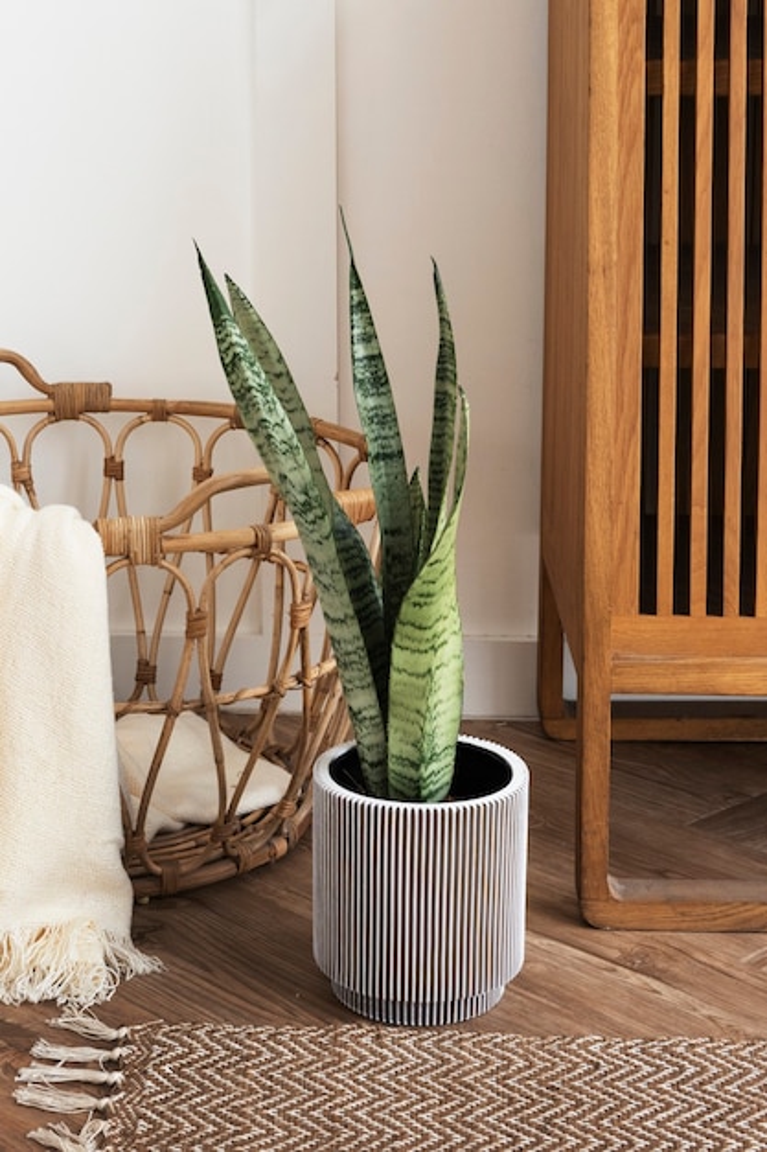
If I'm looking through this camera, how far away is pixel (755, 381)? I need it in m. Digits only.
1.94
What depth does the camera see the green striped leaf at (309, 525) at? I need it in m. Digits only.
1.70
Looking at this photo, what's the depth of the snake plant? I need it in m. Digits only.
1.78
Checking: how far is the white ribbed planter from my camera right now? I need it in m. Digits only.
1.73
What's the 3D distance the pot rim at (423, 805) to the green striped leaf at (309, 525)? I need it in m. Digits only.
0.22
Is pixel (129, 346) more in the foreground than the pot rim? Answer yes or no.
no
